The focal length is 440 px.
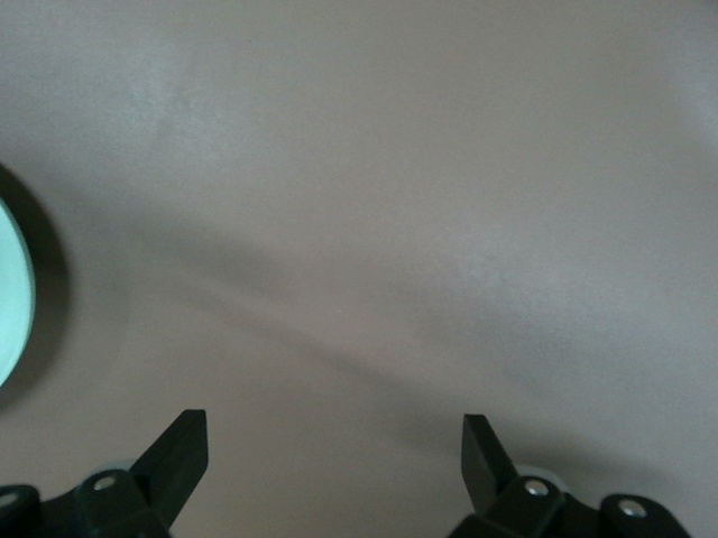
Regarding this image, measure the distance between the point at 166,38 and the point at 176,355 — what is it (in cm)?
20.2

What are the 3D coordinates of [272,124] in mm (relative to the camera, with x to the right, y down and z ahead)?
(-58, -95, 276)

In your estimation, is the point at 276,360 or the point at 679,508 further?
the point at 679,508

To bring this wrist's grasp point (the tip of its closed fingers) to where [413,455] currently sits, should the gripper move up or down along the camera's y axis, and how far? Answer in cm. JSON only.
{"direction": "down", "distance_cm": 7.1}

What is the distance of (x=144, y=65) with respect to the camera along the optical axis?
265 millimetres

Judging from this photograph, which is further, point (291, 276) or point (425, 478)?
point (425, 478)

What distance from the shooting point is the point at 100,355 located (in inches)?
11.40

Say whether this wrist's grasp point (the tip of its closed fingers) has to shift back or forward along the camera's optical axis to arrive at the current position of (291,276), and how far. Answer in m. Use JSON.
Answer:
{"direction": "forward", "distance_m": 0.127}

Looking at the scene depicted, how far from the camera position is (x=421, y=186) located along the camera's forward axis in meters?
0.29

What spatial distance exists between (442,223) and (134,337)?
0.725 feet

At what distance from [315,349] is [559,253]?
0.598 ft

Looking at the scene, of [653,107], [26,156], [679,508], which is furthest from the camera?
[679,508]

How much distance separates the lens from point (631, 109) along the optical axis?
0.29 metres

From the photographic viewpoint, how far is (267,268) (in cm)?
28.9

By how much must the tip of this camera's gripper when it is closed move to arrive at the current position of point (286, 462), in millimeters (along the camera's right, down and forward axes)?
(-44, 73, 147)

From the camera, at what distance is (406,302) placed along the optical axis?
300mm

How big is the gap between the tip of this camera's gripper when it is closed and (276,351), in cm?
14.3

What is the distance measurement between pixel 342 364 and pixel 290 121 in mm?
166

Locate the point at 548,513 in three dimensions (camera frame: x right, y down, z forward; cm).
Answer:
(4.1, 5.3, 9.5)

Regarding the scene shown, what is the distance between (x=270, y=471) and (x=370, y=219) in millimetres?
194

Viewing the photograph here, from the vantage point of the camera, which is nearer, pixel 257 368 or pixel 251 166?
pixel 251 166

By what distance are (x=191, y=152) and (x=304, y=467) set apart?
0.23 metres

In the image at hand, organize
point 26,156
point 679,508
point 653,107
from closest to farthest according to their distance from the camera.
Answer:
point 26,156 < point 653,107 < point 679,508

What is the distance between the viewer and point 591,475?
1.092 feet

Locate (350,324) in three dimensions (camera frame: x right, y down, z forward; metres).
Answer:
(-0.008, 0.035, 0.300)

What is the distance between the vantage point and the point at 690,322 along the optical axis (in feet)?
1.05

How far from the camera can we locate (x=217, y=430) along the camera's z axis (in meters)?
0.30
